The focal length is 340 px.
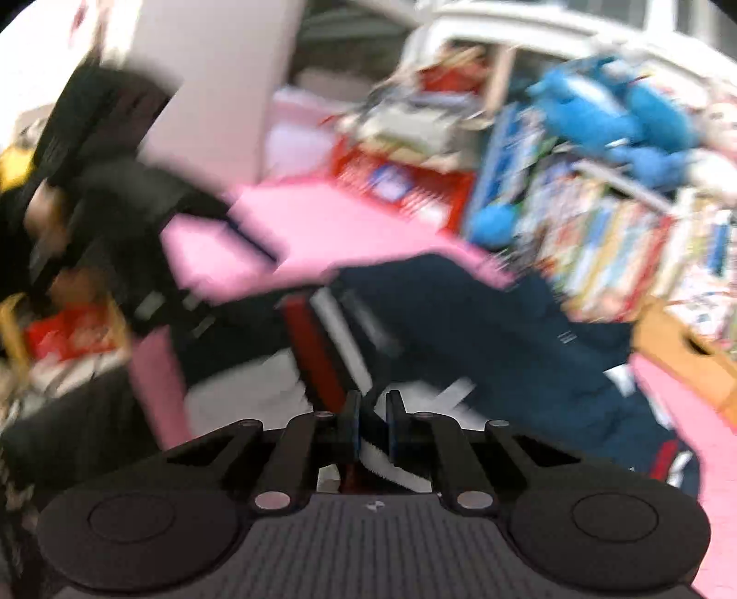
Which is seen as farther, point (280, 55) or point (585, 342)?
point (280, 55)

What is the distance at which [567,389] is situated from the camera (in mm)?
274

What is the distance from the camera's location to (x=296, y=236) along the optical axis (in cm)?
47.6

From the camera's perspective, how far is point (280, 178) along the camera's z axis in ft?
2.34

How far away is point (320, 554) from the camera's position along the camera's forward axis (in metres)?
0.04

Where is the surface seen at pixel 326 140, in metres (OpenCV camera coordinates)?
(-0.116, -0.423, 0.740)

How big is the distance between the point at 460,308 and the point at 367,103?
66.4 centimetres

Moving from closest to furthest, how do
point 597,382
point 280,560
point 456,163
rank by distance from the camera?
1. point 280,560
2. point 597,382
3. point 456,163

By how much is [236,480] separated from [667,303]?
1.954 ft

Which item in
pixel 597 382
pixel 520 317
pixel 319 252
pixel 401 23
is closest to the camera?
pixel 597 382

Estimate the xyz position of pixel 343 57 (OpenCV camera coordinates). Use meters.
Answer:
(-0.077, -0.622, 0.653)

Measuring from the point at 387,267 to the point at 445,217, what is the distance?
0.31m

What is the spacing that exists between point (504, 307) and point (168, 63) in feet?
2.18

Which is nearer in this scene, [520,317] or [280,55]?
[520,317]

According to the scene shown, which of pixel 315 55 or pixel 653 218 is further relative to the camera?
pixel 315 55

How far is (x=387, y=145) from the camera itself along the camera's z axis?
1.907ft

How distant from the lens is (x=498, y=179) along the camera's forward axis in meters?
0.55

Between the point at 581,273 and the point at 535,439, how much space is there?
57.8cm

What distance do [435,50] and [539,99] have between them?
44.8 centimetres

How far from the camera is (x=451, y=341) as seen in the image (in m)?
0.30

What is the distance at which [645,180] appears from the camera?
1.339 ft

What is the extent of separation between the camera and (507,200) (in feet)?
1.82

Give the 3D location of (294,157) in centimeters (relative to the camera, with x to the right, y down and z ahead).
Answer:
(-18.4, -36.5, 70.8)
